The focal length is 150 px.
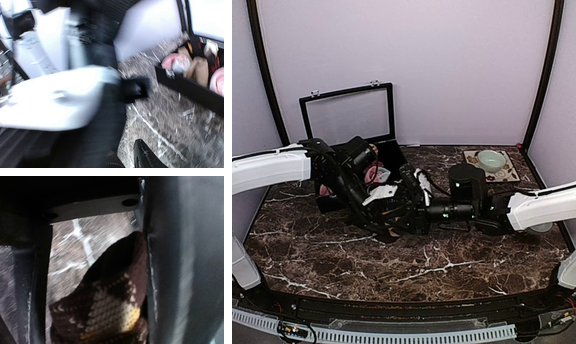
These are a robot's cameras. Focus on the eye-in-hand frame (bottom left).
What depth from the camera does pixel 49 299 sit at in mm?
242

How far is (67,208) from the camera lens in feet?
0.220

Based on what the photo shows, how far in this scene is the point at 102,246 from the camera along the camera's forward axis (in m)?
0.289

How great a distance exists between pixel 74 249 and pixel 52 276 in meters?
0.065

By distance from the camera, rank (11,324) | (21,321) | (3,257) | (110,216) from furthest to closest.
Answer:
(110,216) → (3,257) → (11,324) → (21,321)

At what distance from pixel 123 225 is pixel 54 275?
0.172 meters

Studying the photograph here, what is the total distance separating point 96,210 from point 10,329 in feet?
0.874

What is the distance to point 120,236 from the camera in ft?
0.997

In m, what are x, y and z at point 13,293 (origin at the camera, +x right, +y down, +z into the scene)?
(-0.177, 0.061, 0.229)

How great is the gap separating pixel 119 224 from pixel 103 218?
0.036 m

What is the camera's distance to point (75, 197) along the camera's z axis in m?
0.063

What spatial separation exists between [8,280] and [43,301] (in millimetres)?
222

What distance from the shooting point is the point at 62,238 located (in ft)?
0.915

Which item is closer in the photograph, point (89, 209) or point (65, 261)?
point (89, 209)

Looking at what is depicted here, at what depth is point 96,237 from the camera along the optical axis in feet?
0.963

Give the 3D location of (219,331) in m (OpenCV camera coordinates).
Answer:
(0.262, 0.180, 0.277)

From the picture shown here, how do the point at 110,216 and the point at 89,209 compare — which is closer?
the point at 89,209

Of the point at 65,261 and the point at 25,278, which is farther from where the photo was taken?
the point at 65,261

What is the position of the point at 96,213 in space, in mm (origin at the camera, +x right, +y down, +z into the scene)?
(-8, -24, 76)

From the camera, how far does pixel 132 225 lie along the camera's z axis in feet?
1.043

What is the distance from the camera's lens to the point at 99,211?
0.240 feet

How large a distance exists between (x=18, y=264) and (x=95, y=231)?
0.776 ft

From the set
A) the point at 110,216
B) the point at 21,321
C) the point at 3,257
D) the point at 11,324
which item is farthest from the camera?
the point at 110,216
